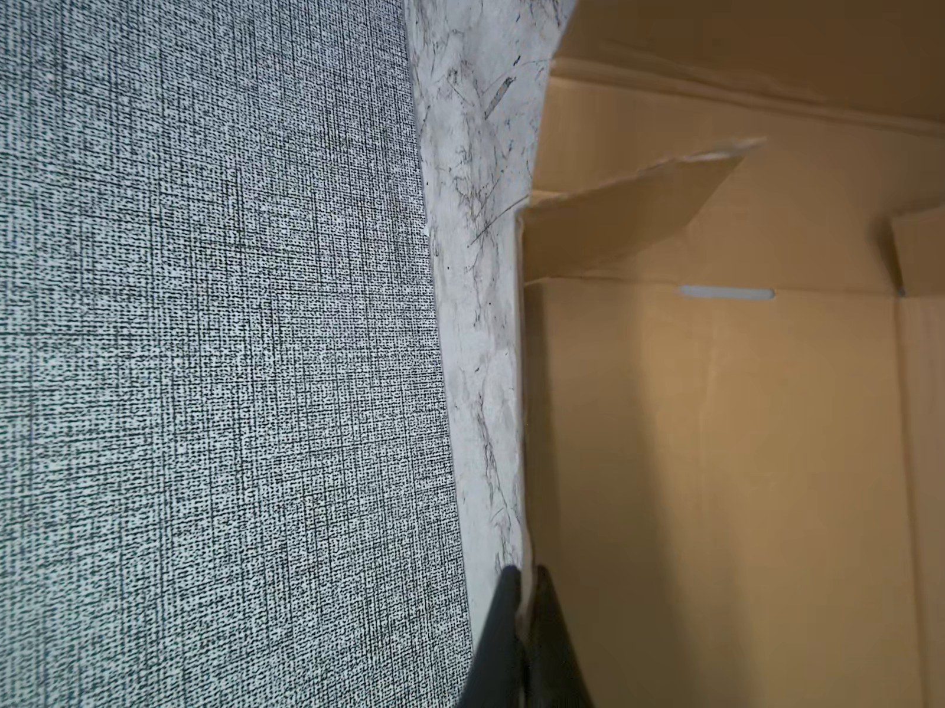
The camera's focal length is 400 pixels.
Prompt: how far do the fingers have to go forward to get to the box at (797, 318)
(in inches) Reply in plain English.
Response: Roughly 3.4 inches ahead of the tips.

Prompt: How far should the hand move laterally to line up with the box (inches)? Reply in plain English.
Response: 4.4 inches right, more or less.

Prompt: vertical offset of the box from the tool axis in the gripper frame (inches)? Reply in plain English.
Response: Nudge it 1.3 inches up.

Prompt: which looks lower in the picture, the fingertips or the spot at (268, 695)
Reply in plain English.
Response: In the picture, the spot at (268, 695) appears lower than the fingertips.

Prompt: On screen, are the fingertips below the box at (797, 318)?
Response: Yes.

